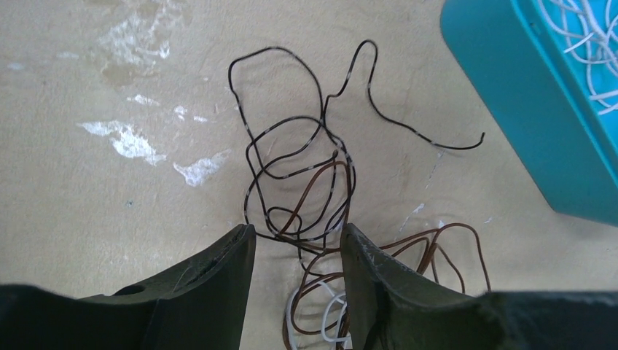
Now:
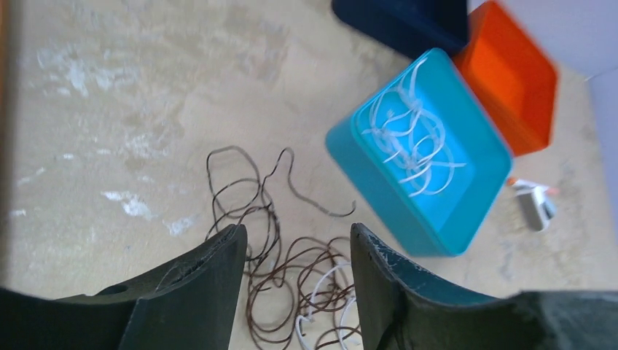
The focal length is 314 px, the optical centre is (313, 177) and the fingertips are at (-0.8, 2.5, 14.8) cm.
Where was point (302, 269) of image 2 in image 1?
[383, 232]
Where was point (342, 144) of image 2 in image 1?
[478, 20]
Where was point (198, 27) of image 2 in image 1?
out of view
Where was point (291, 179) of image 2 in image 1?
[373, 93]
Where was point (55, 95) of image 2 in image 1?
out of view
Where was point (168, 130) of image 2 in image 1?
[165, 10]
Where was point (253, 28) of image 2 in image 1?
out of view
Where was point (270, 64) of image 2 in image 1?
out of view
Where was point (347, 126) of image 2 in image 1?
out of view
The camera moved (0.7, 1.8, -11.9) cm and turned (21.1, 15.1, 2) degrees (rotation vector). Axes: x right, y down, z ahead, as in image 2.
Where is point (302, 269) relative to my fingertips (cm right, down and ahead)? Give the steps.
Match in image 1: (383, 232)
Lens distortion: small
With the camera's turn undone = (383, 232) rotated by (-21.1, -15.1, -2) degrees = (306, 362)
Shift in y = 362 - 269 = 93 px
Pixels from centre = 362 - 177 = 185 px
Depth = (focal length · move down - pixels from centre · move ahead) / shift = (314 · 1.8 - 185 · (-11.9)) / 93 = (565.2 - (-2201.5)) / 93 = 2766.7 / 93 = 29.7 cm
Right of the camera = (x - centre x) · depth / focal length = (302 - 313) · 29.7 / 314 = -1.0 cm
Down from the camera = (y - centre y) · depth / focal length = (269 - 177) · 29.7 / 314 = 8.7 cm
From the fingertips = (right, down, depth) - fingertips = (-1.0, 8.7, 29.7) - (-0.8, 2.5, 14.8) = (-0.2, 6.2, 14.9) cm
Is that point where the fingertips would close? no
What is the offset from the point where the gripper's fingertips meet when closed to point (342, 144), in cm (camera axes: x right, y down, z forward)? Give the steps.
Match in image 1: (478, 20)
Lens distortion: small
With the camera's turn undone = (478, 20) rotated by (-21.1, -15.1, -2) degrees = (370, 151)
Shift in x = 370 - 342 = 28 px
Pixels from centre = 370 - 313 = 57 px
Depth = (focal length · move right - pixels from centre · move ahead) / shift = (314 · 0.7 - 57 · (-11.9)) / 28 = (219.8 - (-678.3)) / 28 = 898.1 / 28 = 32.1 cm
Right of the camera = (x - centre x) · depth / focal length = (342 - 313) · 32.1 / 314 = 3.0 cm
Down from the camera = (y - centre y) · depth / focal length = (144 - 177) · 32.1 / 314 = -3.4 cm
From the fingertips = (right, down, depth) - fingertips = (3.0, -3.4, 32.1) - (-0.8, 2.5, 14.8) = (3.8, -5.9, 17.3) cm
Is that point where the fingertips would close? no
